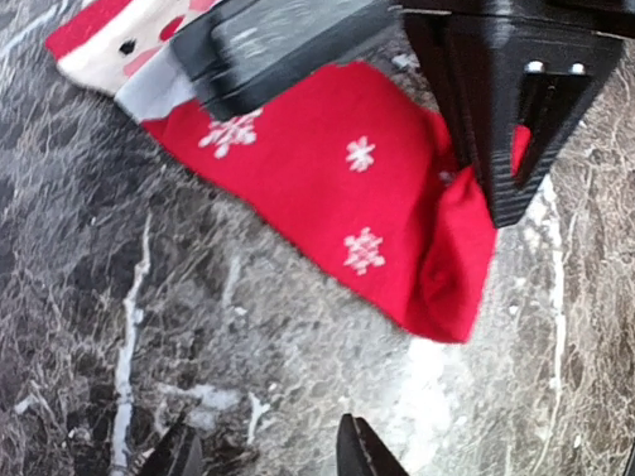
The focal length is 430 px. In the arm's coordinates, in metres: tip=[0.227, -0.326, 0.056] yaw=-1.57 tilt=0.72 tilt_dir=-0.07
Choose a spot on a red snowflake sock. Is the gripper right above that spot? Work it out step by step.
Red snowflake sock: pixel (344, 164)
Spot straight below the gripper: (260, 409)
Error right in the picture: about 0.031 m
Error up in the picture: about 0.086 m
Picture right, in the arm's axes = (cos(yaw), sin(yaw)) = (cos(-1.57), sin(-1.57)) = (0.001, -1.000)
Picture up, in the arm's axes = (-sin(yaw), cos(yaw)) = (1.000, 0.001)
Move = error right * picture right + error up * picture up = 0.031 * (0.001, -1.000) + 0.086 * (1.000, 0.001) = (0.086, -0.031) m
Goal = tip + move = (0.227, -0.326) + (0.086, -0.031) = (0.313, -0.357) m
Distance to move = sqrt(0.086^2 + (-0.031)^2) = 0.091 m
Lined up (within 0.02 m)? 0.091 >= 0.02, so no
